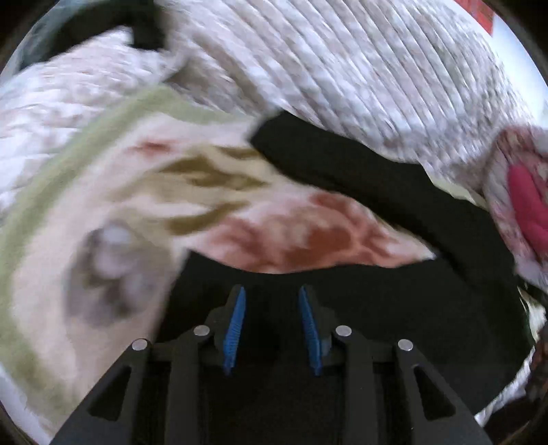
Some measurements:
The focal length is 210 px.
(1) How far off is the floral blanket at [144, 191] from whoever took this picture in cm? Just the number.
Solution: 14.7
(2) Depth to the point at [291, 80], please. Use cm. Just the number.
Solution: 30.1
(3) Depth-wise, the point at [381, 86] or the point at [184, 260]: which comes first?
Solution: point at [184, 260]
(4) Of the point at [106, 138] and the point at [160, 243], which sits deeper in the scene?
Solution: point at [106, 138]
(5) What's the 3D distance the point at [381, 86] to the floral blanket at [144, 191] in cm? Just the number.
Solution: 43.8
